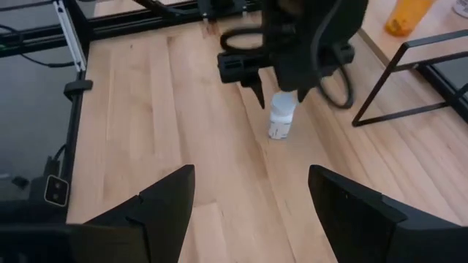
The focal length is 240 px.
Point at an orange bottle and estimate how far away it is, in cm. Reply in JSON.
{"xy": [404, 14], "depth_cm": 32.7}
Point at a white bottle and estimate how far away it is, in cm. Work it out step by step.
Location: (285, 101)
Edges: (270, 114), (292, 116)
Apparent span = √((292 - 270)² + (116 - 114)²) = 22 px
True span ≈ 3.5 cm
Depth = focal length · true span / apparent span = 240 · 3.5 / 22 = 38.2 cm
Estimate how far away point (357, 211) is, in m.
0.073
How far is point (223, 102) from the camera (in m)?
0.489
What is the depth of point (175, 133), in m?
0.455
